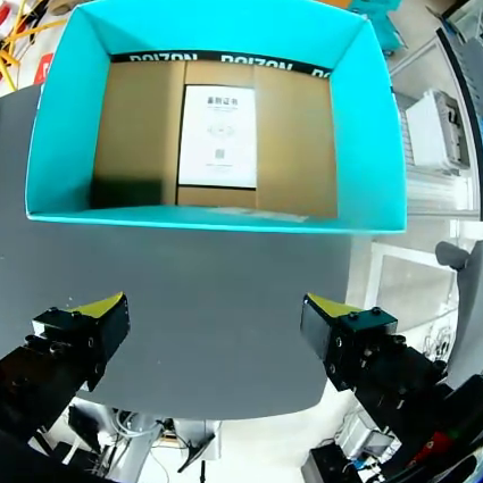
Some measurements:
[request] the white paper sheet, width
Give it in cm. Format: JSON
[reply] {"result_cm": 11.2}
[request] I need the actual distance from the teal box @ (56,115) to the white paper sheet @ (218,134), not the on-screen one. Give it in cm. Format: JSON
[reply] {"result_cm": 23.3}
